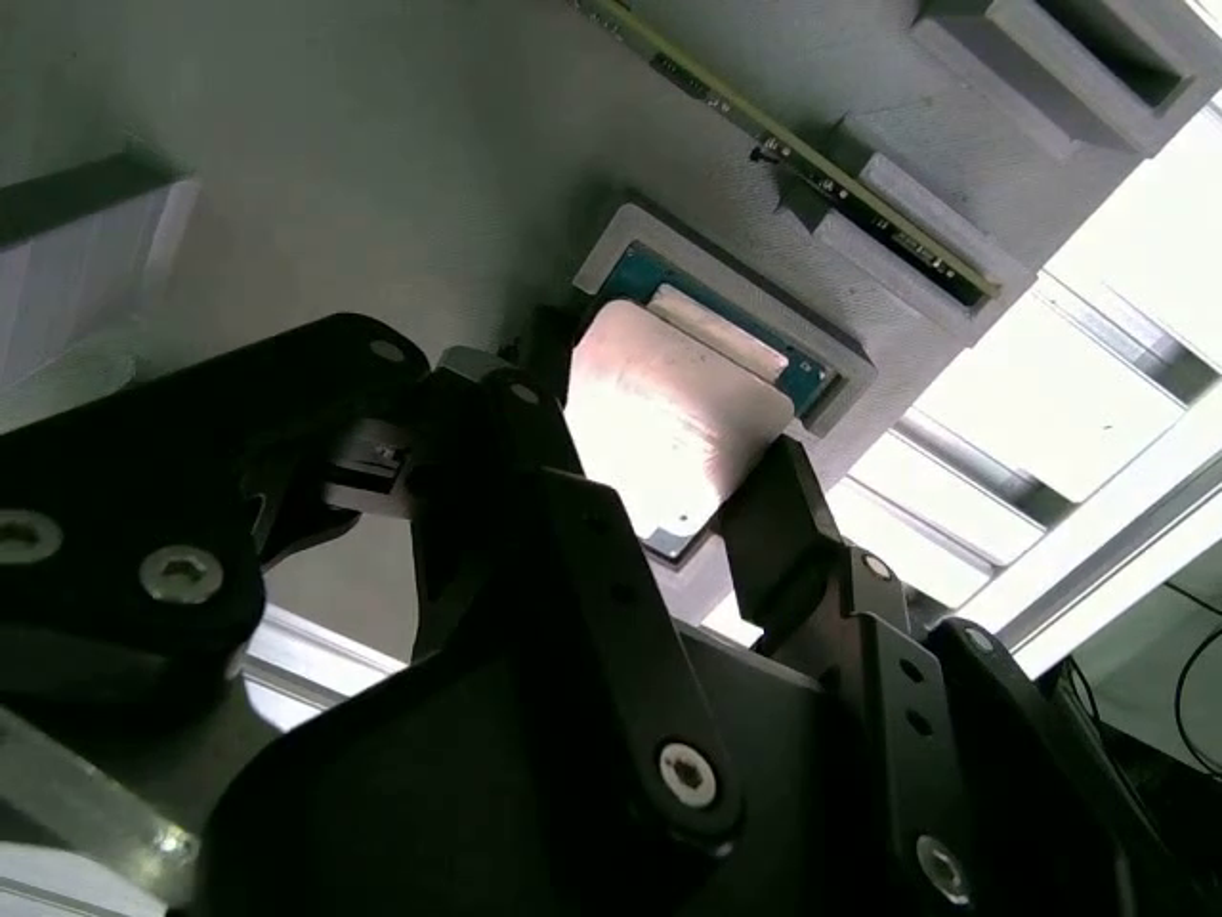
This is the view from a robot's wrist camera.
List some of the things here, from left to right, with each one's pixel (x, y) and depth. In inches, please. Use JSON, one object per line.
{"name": "gray plastic block", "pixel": [81, 249], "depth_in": 4.6}
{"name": "blue circuit board", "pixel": [638, 274], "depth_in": 5.3}
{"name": "gray plastic block", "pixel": [877, 170], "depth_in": 4.4}
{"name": "gray plastic block", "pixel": [1129, 75], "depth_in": 4.3}

